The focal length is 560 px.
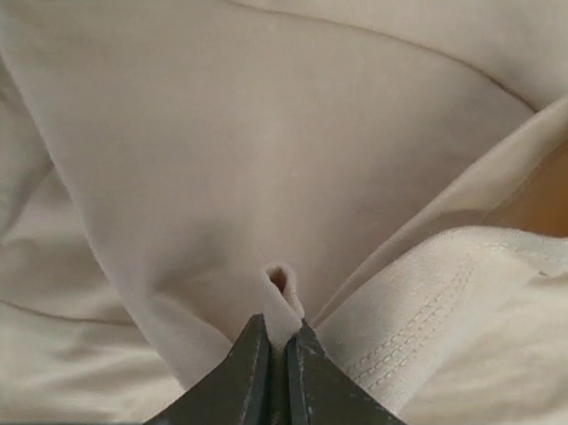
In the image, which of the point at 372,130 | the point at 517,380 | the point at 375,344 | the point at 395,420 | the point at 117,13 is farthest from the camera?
the point at 517,380

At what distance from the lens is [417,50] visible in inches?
7.83

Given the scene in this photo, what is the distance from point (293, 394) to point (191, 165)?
11.0 centimetres

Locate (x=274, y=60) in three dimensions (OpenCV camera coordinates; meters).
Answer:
(-0.004, -0.049, 0.187)

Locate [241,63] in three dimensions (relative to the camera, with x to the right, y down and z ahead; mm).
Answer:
(-14, -47, 183)

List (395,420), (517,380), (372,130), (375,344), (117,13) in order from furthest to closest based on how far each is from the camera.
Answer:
(517,380), (372,130), (117,13), (375,344), (395,420)

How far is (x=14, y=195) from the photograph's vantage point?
18.1cm

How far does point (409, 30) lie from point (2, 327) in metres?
0.172

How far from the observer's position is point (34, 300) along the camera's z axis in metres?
0.187

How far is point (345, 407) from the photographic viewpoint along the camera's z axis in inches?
3.22

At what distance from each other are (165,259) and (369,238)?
0.245 ft

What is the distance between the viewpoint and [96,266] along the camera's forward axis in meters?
0.188

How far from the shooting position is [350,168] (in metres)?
0.202

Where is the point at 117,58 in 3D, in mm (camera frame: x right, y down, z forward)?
(-52, -46, 174)

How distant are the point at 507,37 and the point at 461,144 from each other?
40 millimetres

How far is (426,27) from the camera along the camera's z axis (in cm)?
19.6

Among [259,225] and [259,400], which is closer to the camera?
[259,400]

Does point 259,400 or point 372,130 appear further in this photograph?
point 372,130

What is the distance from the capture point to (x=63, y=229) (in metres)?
0.184

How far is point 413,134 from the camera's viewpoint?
204mm

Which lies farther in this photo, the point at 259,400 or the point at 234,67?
the point at 234,67

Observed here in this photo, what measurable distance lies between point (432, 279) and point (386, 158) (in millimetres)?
64
